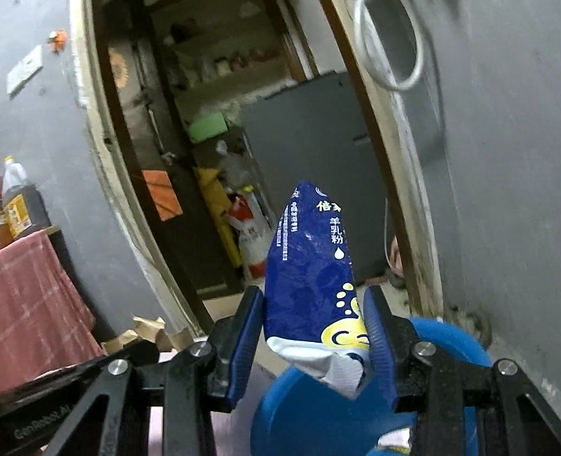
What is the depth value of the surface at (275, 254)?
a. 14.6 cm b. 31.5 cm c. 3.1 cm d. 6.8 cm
a
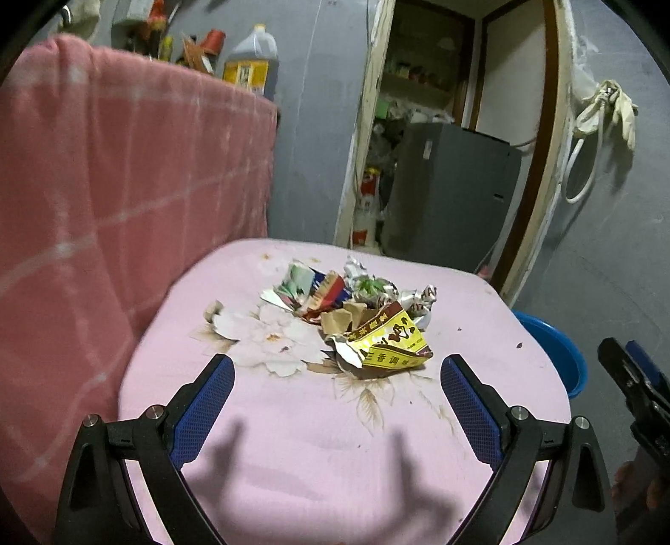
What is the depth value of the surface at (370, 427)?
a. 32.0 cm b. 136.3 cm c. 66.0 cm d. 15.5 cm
d
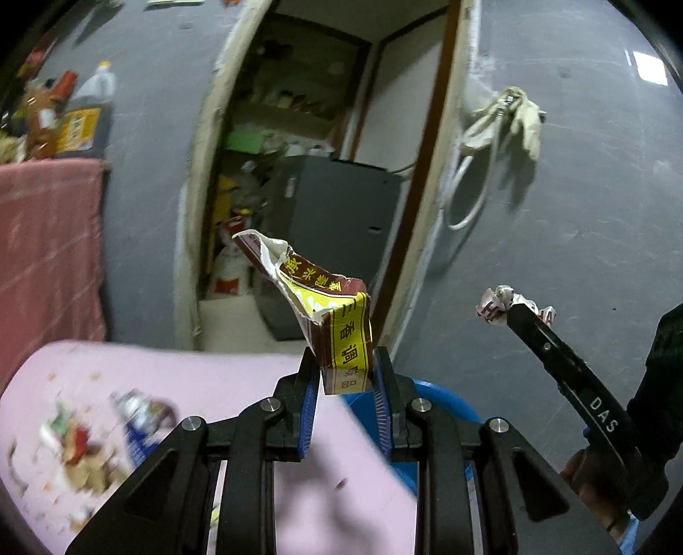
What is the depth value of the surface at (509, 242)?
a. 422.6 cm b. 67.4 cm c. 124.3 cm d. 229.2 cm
b
